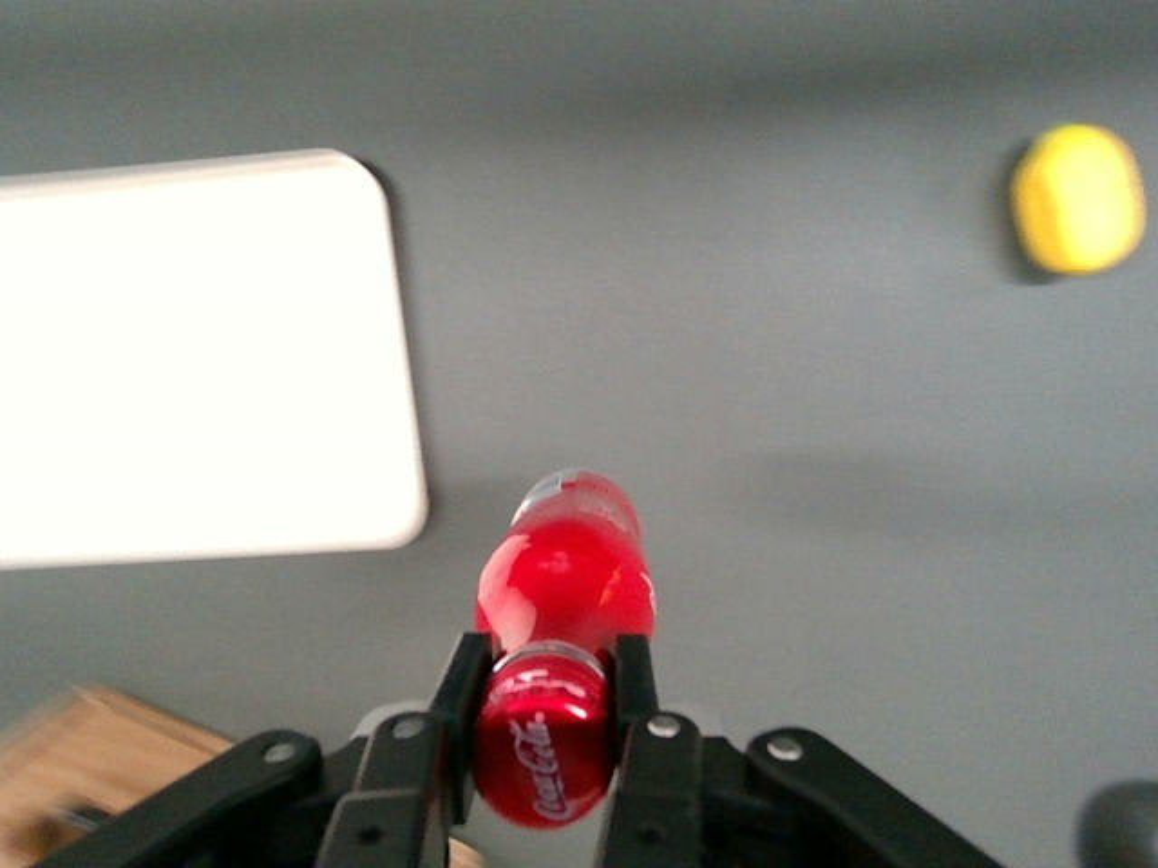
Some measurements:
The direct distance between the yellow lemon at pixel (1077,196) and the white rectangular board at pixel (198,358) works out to 22.1 inches.
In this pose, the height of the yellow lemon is 1.8 inches.
